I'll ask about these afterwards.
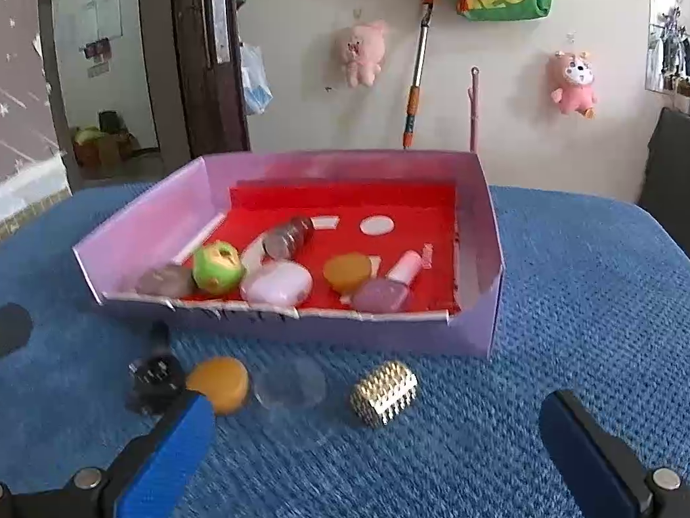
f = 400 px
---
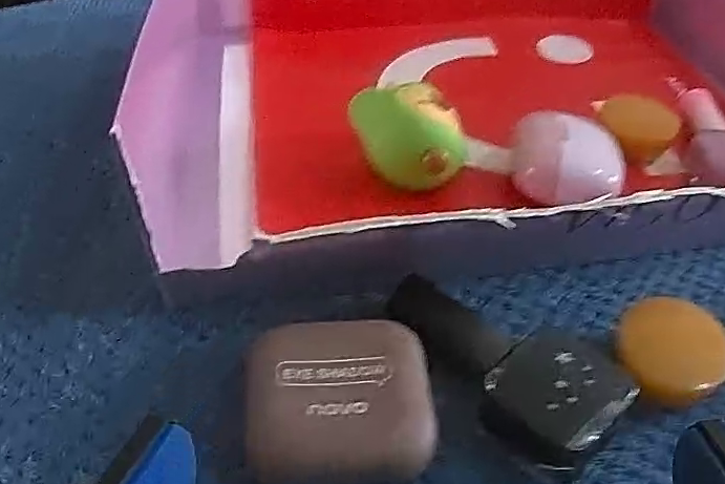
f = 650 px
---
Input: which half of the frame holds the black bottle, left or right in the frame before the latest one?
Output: left
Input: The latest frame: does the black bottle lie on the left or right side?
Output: right
